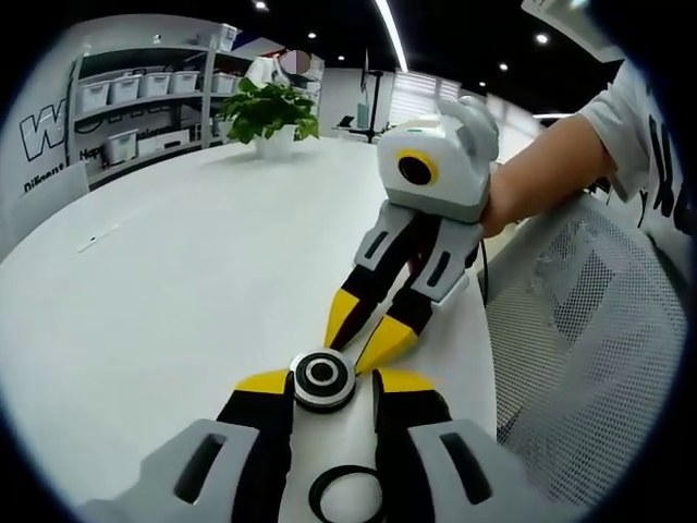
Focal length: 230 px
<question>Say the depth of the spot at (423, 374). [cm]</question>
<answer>15.5 cm.</answer>
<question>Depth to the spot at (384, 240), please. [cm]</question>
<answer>17.2 cm.</answer>
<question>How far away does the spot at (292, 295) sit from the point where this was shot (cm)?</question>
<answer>20.7 cm.</answer>
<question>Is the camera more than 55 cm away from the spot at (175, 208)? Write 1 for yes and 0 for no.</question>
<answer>0</answer>
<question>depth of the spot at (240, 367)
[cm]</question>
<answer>14.0 cm.</answer>
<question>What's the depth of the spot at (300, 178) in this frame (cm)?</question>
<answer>53.1 cm.</answer>
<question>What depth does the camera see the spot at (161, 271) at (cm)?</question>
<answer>20.1 cm.</answer>
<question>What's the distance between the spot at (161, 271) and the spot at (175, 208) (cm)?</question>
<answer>20.5 cm.</answer>
